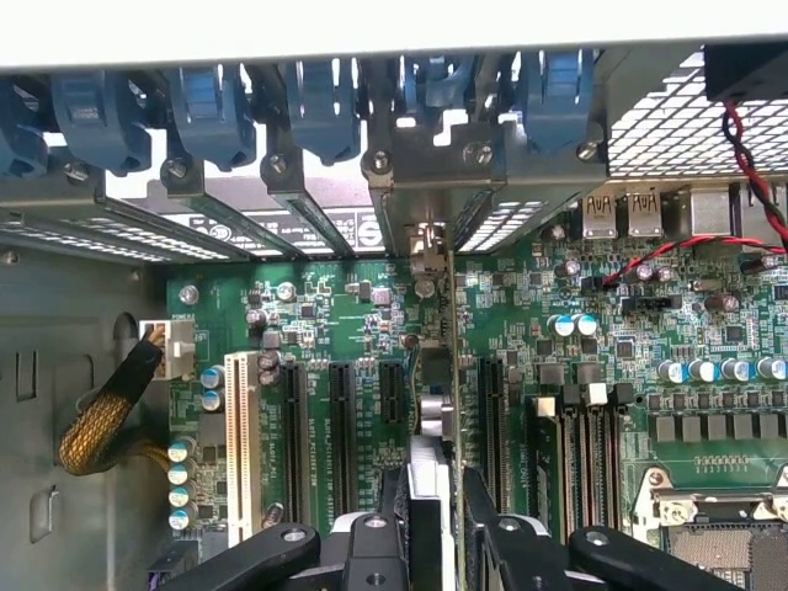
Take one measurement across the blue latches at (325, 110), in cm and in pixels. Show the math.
Physical span ~ 1.2 cm
Edge pixels: (289, 116), (355, 106)
Span in the image = sqrt((355 - 289)**2 + (116 - 106)**2) = 67 px
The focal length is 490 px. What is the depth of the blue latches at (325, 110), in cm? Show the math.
Depth = focal length * physical span / span in the image = 490 * 1.2 / 67 = 8.8 cm
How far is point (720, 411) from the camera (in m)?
0.20
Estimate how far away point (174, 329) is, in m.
0.19
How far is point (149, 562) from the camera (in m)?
0.20
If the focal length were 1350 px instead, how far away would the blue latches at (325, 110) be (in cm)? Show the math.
Depth = focal length * physical span / span in the image = 1350 * 1.2 / 67 = 24.2 cm
